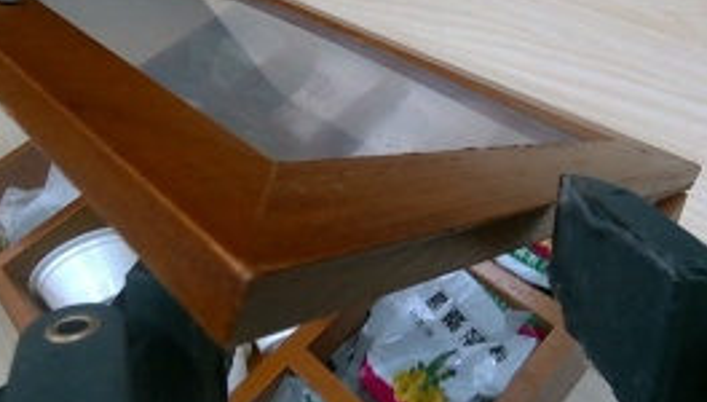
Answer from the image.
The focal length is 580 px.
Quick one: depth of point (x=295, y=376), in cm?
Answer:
approximately 18.7cm
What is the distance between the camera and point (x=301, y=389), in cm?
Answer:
approximately 18.6cm
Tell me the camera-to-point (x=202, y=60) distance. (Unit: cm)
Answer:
approximately 16.6cm
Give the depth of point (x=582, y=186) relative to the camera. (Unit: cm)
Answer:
approximately 9.1cm
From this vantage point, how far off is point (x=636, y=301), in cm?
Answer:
approximately 7.4cm
